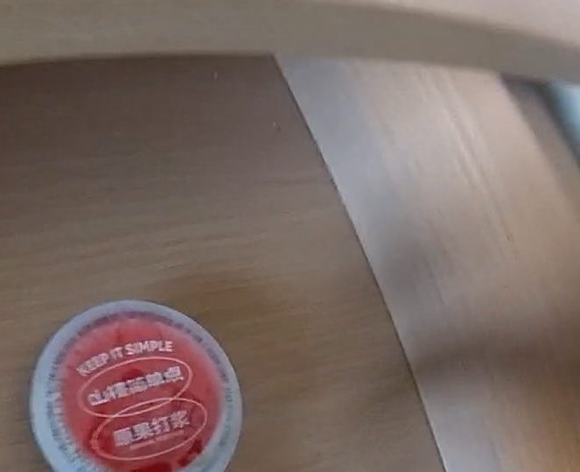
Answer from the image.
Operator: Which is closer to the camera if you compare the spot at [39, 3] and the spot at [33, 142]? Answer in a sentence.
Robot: The closer one is the spot at [39, 3].
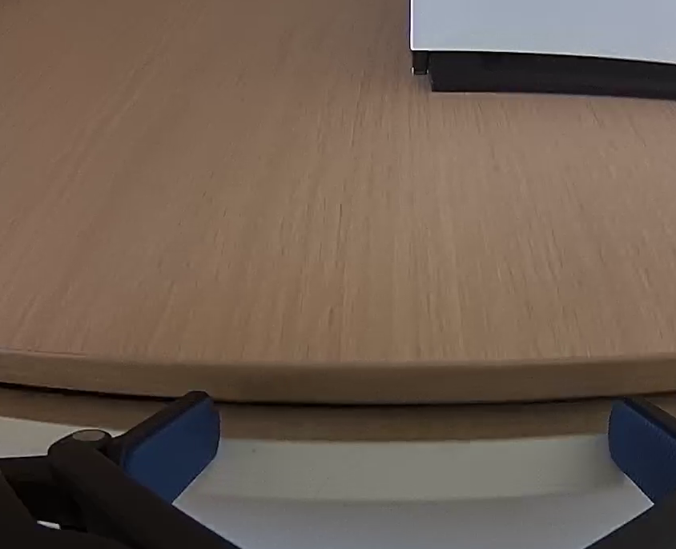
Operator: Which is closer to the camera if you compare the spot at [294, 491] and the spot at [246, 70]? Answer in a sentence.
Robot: The closer one is the spot at [294, 491].
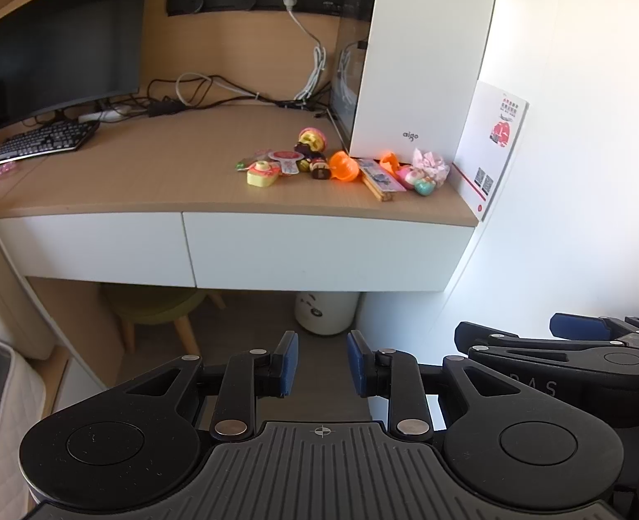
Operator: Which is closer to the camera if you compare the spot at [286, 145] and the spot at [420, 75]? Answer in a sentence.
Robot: The closer one is the spot at [420, 75].
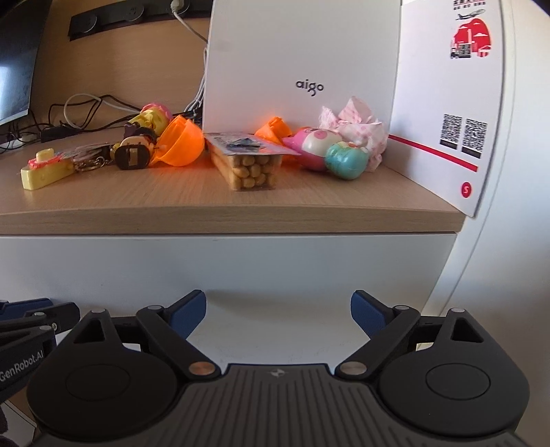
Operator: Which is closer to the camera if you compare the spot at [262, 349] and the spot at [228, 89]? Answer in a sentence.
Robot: The closer one is the spot at [262, 349].
